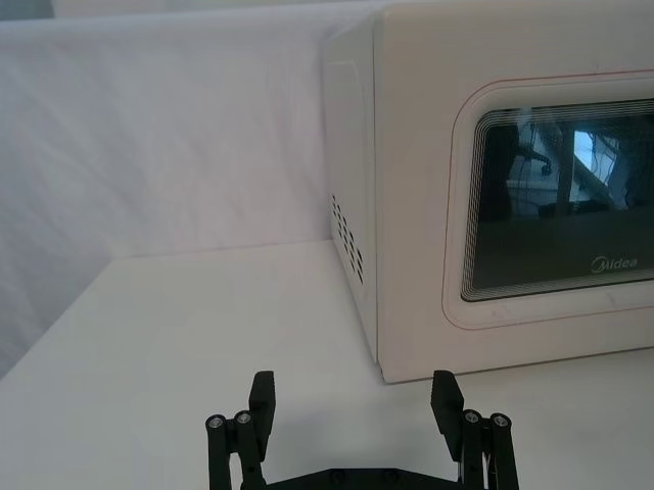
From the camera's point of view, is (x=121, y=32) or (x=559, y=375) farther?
(x=121, y=32)

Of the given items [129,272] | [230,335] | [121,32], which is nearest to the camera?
[230,335]

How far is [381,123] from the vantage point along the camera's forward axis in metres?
0.22

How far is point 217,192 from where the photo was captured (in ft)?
1.77

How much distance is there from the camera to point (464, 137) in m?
0.23

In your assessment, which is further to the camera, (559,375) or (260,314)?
(260,314)

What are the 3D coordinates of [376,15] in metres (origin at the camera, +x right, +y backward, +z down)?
(0.023, -0.206, -0.118)

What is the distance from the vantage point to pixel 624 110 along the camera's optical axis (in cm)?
23.2

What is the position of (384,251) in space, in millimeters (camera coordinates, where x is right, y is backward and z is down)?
(34, -259, 4)

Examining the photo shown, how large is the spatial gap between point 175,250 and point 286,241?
0.16 metres

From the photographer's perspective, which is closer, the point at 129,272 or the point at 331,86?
the point at 331,86

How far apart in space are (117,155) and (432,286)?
436 millimetres

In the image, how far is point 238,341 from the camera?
0.39m

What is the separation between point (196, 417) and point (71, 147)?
1.268 feet

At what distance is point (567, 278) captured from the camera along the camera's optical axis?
0.28 meters

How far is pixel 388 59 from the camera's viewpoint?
0.20m

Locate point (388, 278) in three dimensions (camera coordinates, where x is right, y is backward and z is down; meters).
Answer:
(0.038, -0.266, 0.022)

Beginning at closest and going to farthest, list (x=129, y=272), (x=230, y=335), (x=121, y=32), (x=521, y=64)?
(x=521, y=64) → (x=230, y=335) → (x=121, y=32) → (x=129, y=272)

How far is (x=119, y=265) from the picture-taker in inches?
21.21

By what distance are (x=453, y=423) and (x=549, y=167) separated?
0.555 feet

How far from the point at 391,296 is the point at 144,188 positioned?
1.308 feet

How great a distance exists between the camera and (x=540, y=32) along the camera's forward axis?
8.03 inches

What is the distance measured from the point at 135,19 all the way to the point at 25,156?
0.722 ft
